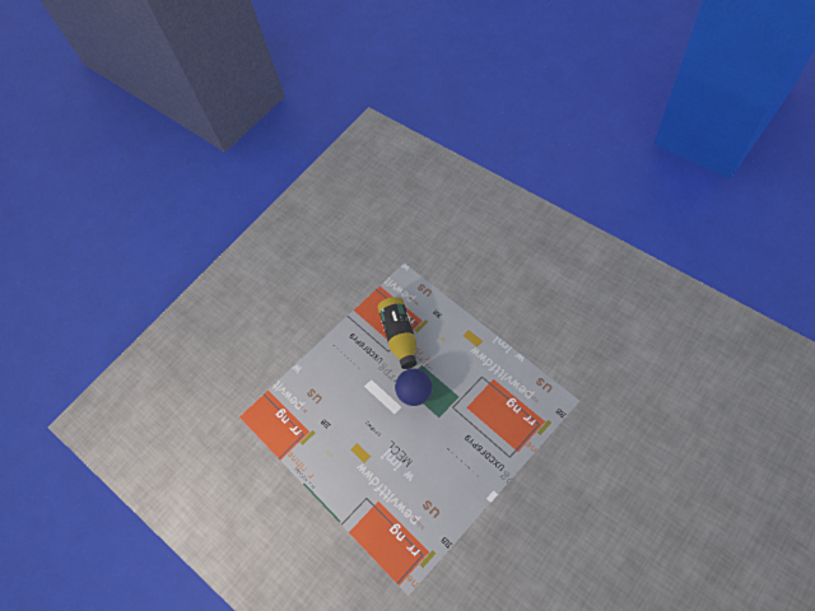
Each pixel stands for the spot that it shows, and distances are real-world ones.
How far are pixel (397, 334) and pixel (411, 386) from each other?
about 11 centimeters
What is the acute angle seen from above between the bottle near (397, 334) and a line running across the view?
about 74°
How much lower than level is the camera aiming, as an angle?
about 62°
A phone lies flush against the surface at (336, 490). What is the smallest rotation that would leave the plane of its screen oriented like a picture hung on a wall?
about 90°
